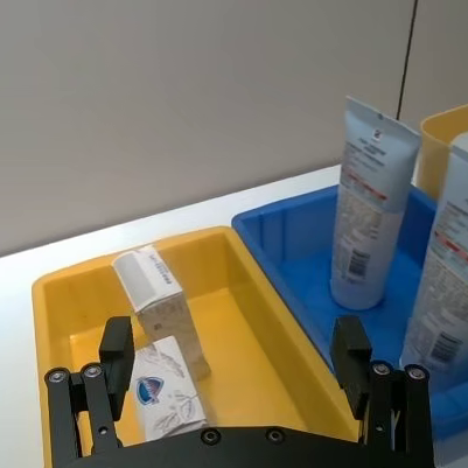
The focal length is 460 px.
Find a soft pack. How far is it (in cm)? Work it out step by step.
Pixel: (166, 385)
Edge pixels: (134, 395), (190, 380)
Apparent size = √((190 - 134)² + (395 - 380)²) = 58 px
True size ≈ 3.2 cm
Distance = focal length · true size / apparent size = 460 · 3.2 / 58 = 25.4 cm
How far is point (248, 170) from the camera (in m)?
0.592
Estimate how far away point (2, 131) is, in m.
0.437
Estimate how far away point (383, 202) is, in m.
0.344
